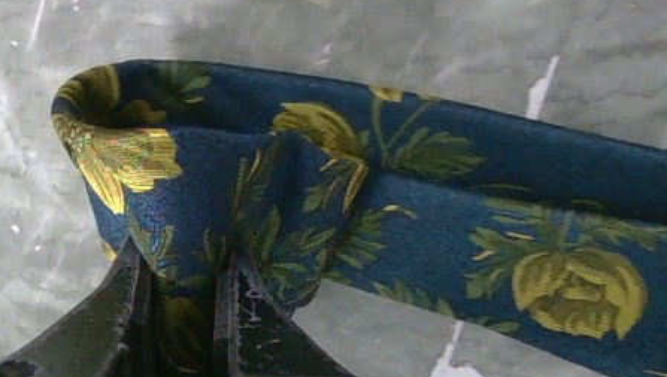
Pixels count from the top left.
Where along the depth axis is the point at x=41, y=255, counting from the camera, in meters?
0.217 meters
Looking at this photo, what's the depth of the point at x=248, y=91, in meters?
0.156 meters
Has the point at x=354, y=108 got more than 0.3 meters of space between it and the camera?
No
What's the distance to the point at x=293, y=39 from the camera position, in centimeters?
15.9 centimeters
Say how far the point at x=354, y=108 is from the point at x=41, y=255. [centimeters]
13.4 centimeters
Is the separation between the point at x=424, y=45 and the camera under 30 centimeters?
Yes
